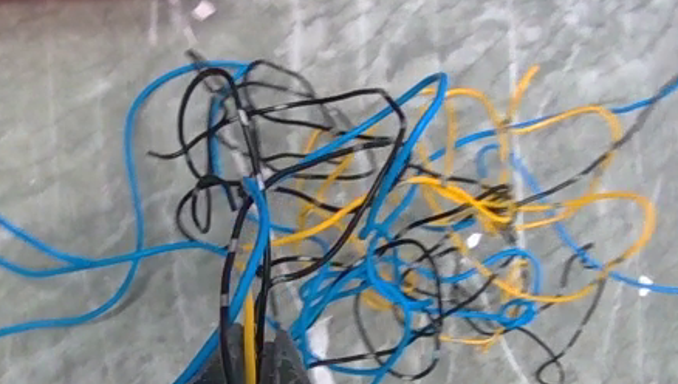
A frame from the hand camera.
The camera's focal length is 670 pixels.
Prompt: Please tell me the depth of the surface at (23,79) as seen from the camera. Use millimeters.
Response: about 211 millimeters

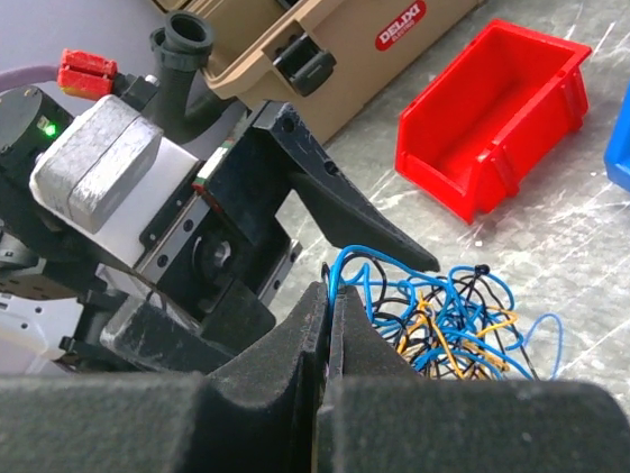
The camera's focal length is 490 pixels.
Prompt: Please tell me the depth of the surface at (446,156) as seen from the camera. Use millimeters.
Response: about 533 millimeters

